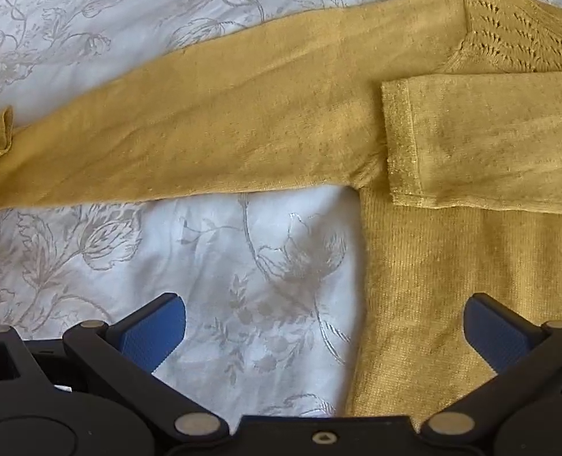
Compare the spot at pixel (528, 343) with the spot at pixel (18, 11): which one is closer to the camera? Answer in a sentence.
The spot at pixel (528, 343) is closer to the camera.
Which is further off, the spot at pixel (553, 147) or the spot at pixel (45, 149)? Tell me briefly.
the spot at pixel (45, 149)
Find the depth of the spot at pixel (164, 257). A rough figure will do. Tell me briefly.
Depth: 10in.
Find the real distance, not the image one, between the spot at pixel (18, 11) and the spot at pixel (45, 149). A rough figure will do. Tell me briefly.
Looks like 10in.
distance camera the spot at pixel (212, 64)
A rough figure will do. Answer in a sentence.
It's 11in away.
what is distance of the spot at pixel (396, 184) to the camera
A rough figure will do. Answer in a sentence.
The spot at pixel (396, 184) sits about 9in away.
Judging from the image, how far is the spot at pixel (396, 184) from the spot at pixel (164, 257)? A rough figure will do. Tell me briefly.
Close to 6in.
